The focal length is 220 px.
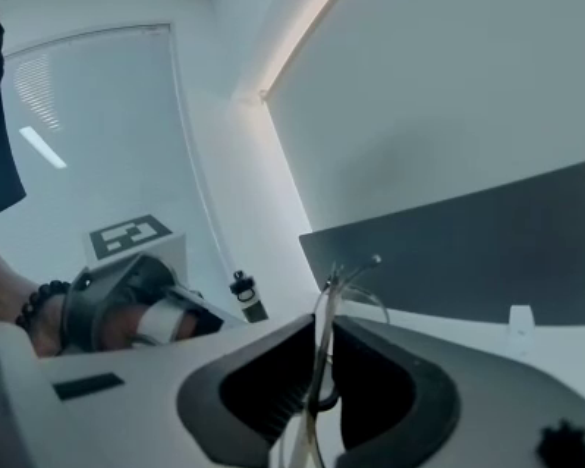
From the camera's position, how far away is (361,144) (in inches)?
25.40

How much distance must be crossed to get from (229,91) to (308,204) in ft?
2.47

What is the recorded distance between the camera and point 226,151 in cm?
102.7

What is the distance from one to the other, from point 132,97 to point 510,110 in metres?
1.51

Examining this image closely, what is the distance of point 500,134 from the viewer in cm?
30.5

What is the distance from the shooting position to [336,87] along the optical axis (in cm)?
64.5

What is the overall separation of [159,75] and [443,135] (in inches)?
54.46

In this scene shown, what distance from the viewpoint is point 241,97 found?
1063 mm

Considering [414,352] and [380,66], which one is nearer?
[414,352]

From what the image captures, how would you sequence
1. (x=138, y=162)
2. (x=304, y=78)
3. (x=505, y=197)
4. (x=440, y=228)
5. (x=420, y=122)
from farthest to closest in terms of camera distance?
(x=138, y=162), (x=304, y=78), (x=420, y=122), (x=440, y=228), (x=505, y=197)

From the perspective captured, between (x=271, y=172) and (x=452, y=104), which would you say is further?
(x=271, y=172)

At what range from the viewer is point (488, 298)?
0.29m

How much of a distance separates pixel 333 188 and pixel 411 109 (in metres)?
0.42

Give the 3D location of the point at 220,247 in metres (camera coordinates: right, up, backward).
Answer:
(-0.336, -0.064, -1.036)

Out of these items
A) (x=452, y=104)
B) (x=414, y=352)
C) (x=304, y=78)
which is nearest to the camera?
(x=414, y=352)

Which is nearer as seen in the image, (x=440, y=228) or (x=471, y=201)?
(x=471, y=201)

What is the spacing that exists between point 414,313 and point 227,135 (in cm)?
107.4

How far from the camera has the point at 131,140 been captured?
0.93 m

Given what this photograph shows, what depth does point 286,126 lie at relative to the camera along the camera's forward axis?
0.98 meters

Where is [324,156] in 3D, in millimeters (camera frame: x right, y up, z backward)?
(122, 301, -817)

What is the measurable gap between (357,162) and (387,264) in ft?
1.24

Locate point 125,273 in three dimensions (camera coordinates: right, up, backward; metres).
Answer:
(-0.098, -0.025, -0.118)

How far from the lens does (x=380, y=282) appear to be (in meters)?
0.52
